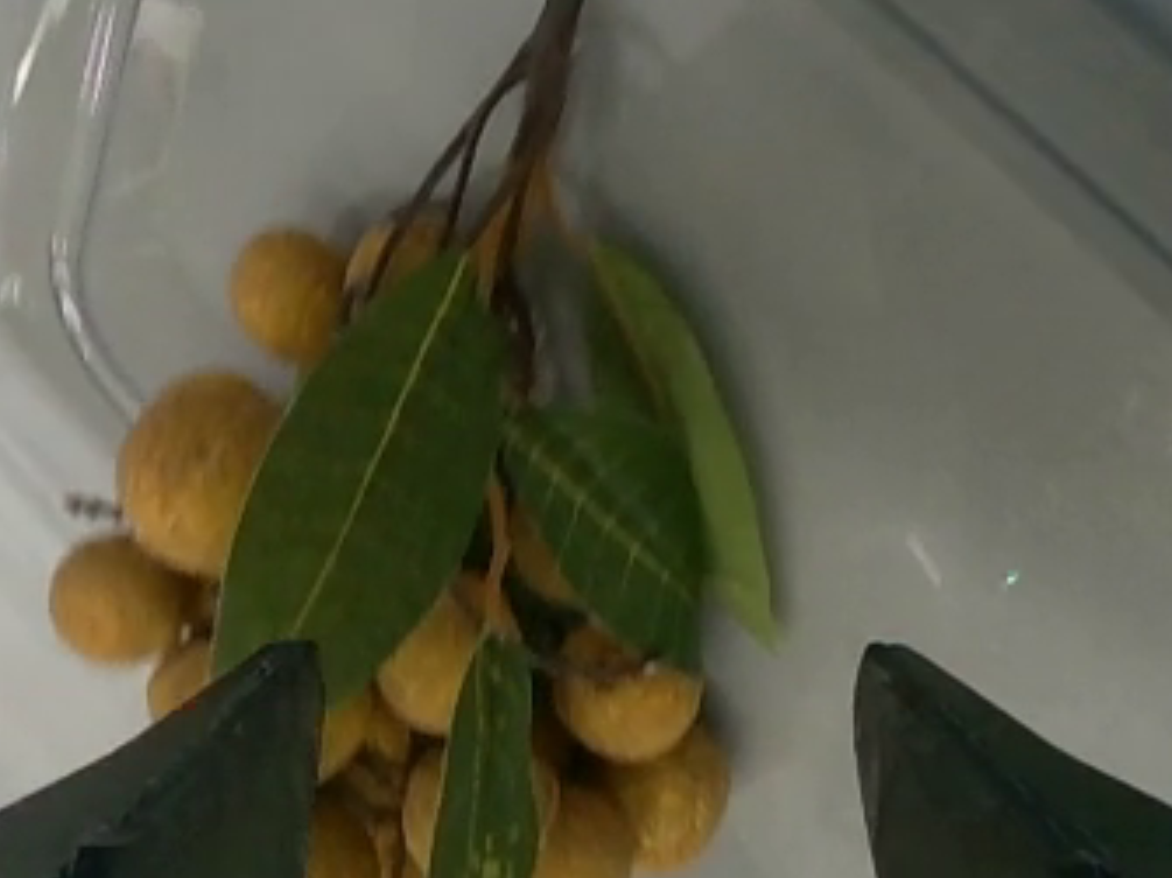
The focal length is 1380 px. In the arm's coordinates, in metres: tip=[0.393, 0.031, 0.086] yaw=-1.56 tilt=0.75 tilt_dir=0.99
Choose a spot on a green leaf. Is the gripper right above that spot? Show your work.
Green leaf: pixel (365, 494)
Going straight down, the gripper lands at: (898, 443)
Error right in the image ≈ -0.042 m
Error up in the image ≈ 0.006 m (measured parallel to the ground, though from here the point appears below the landing spot)
Image right, in the arm's axes = (cos(yaw), sin(yaw)) = (cos(-1.56), sin(-1.56)) = (0.011, -1.000)
Image up, in the arm's axes = (-sin(yaw), cos(yaw)) = (1.000, 0.011)
Move = error right × image right + error up × image up = -0.042 × (0.011, -1.000) + 0.006 × (1.000, 0.011) = (0.006, 0.042) m
Goal = tip + move = (0.393, 0.031) + (0.006, 0.042) = (0.399, 0.073) m
Distance to move = √(0.006² + 0.042²) = 0.042 m
Lined up (within 0.02 m)? 0.042 ≥ 0.02, so no
